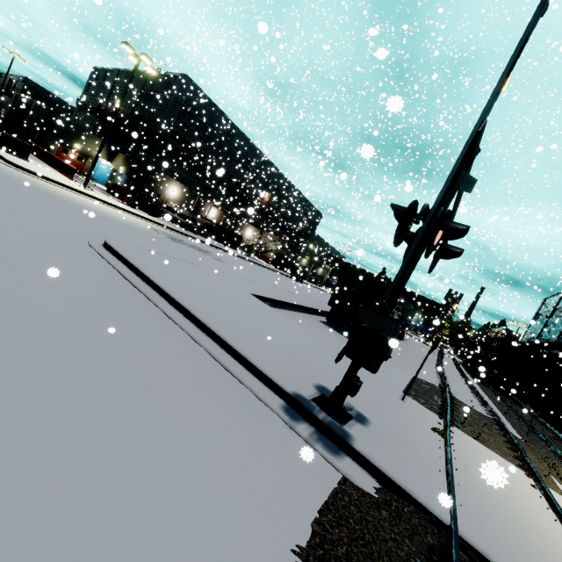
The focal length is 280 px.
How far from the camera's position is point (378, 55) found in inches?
108

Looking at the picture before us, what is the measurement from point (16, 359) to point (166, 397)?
1665 mm

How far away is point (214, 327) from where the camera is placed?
6148mm

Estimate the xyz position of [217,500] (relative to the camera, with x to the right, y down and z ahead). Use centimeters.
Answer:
(-60, 208, 265)

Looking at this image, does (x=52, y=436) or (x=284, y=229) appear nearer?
(x=52, y=436)

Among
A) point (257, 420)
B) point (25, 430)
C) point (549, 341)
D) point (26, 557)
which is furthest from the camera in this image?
point (549, 341)

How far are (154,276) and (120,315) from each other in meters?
2.53

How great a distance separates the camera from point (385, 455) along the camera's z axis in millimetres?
4461

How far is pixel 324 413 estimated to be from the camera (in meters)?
4.75

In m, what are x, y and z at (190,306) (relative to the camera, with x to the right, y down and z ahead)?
(-2.18, 0.60, 6.73)

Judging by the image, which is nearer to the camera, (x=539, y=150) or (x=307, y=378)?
(x=307, y=378)

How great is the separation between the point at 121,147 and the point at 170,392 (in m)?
36.7

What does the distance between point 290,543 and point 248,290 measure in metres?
10.7

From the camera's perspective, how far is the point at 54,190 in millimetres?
14797

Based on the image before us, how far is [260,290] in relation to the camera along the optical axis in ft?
48.6

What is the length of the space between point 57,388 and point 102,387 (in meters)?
0.44

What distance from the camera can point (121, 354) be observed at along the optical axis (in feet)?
13.5

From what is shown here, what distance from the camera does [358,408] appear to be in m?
5.79

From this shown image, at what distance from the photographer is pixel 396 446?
4.96 metres

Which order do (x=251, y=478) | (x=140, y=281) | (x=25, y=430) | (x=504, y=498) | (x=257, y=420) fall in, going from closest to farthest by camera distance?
(x=25, y=430), (x=251, y=478), (x=257, y=420), (x=504, y=498), (x=140, y=281)

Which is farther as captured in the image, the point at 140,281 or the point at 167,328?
the point at 140,281

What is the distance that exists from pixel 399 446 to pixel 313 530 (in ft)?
9.29

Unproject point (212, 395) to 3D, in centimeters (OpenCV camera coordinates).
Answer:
(-104, 173, 423)
